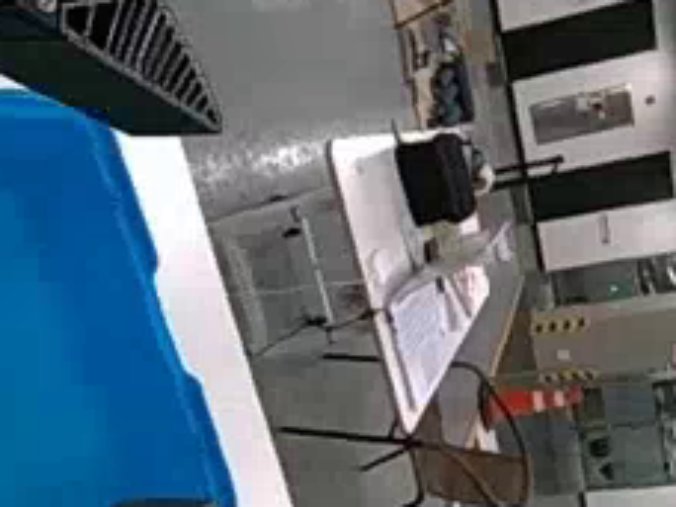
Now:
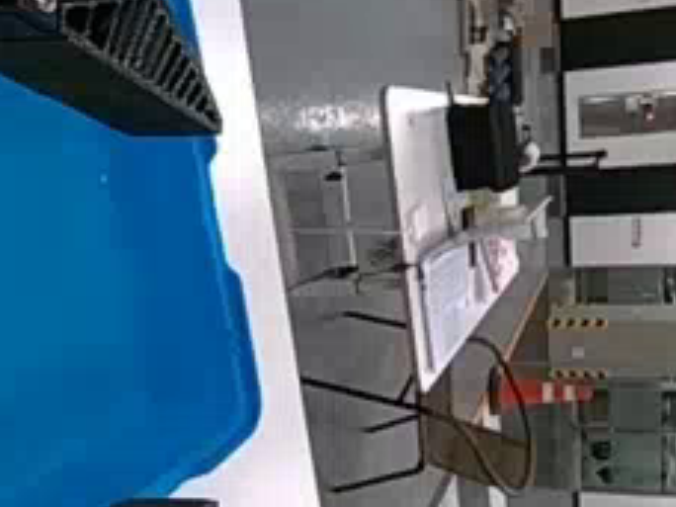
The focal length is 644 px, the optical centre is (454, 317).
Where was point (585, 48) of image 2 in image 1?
[529, 57]
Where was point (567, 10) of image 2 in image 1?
[506, 22]
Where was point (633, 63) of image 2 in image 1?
[577, 66]
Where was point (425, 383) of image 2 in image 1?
[410, 423]
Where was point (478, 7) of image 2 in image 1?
[418, 33]
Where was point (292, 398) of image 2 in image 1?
[272, 475]
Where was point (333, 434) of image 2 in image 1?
[328, 480]
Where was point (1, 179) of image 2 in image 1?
out of view
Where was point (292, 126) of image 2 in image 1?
[246, 179]
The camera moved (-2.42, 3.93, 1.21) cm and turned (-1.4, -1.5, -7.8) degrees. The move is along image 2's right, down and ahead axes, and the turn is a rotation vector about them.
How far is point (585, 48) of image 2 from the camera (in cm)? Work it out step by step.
In image 1: (529, 57)
Lens distortion: small
Corrected for the turn = (529, 57) rotated by (1.4, 1.5, 7.8) degrees = (583, 51)
Parallax in y = 51 - 48 = 3 px, too small to triangulate
Estimated depth ≈ 887.1 cm
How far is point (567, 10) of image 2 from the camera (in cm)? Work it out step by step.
In image 1: (506, 22)
Lens distortion: small
Corrected for the turn = (506, 22) rotated by (1.4, 1.5, 7.8) degrees = (565, 13)
Parallax in y = 13 - 10 = 3 px, too small to triangulate
Estimated depth ≈ 876.8 cm
